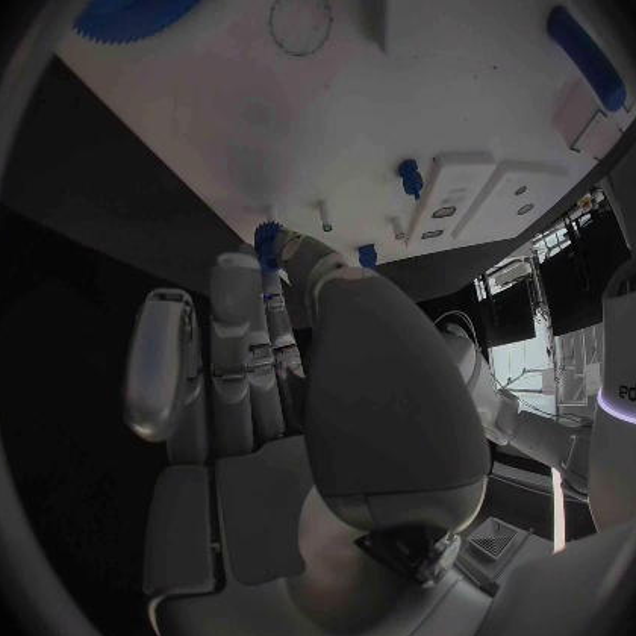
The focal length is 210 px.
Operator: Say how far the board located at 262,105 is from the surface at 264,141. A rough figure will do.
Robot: Roughly 2cm.
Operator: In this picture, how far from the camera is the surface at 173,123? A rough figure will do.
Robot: Roughly 6cm.
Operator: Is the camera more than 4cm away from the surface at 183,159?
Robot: Yes.
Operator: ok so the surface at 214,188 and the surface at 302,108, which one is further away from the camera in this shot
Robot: The surface at 214,188.
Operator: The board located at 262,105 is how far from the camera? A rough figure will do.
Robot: Roughly 7cm.
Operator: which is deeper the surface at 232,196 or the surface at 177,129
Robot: The surface at 232,196.
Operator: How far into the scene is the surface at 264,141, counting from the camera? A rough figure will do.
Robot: Roughly 9cm.
